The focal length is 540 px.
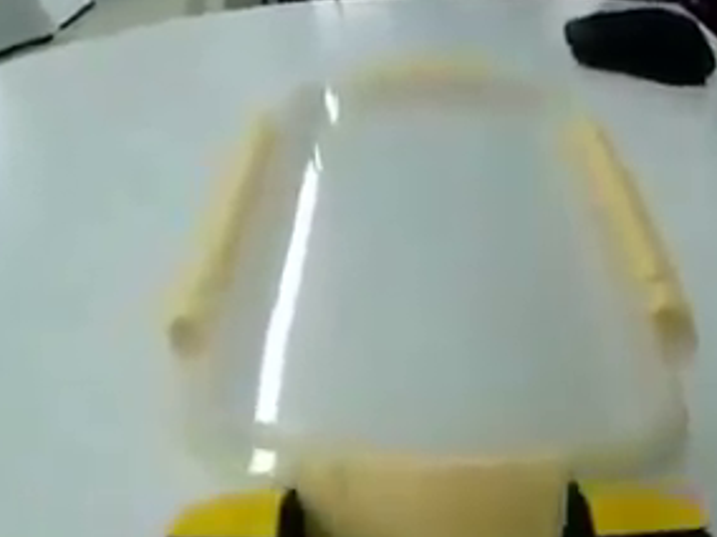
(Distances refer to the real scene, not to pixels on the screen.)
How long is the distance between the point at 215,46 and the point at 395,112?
0.172 metres

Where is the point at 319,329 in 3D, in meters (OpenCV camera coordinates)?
(-0.012, 0.018, 0.162)

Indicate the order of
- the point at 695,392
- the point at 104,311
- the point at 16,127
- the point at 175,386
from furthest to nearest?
1. the point at 16,127
2. the point at 104,311
3. the point at 175,386
4. the point at 695,392

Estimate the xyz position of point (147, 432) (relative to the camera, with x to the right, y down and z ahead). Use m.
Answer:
(-0.063, 0.048, 0.143)

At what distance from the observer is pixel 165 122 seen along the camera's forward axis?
0.272 m

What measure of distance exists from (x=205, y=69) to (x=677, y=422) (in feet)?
1.049

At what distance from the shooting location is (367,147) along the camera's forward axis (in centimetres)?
22.8

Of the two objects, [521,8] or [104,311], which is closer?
[104,311]

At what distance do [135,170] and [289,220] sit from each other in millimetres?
99

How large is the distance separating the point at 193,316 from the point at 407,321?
0.067 m

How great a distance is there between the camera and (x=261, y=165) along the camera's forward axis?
0.699ft

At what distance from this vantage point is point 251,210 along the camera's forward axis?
0.196 metres

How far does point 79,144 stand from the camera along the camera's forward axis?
0.271m

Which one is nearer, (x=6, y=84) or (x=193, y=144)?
(x=193, y=144)

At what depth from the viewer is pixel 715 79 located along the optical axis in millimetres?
260

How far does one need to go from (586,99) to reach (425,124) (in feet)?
0.294

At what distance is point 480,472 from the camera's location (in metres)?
0.110

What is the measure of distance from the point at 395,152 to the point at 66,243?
0.494 feet

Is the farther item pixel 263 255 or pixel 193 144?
pixel 193 144

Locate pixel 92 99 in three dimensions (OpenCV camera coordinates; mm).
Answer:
(-183, -110, 313)

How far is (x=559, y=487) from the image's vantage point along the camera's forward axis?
0.106 metres

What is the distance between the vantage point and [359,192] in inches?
8.15

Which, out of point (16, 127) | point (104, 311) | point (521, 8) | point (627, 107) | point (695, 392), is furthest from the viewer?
point (521, 8)
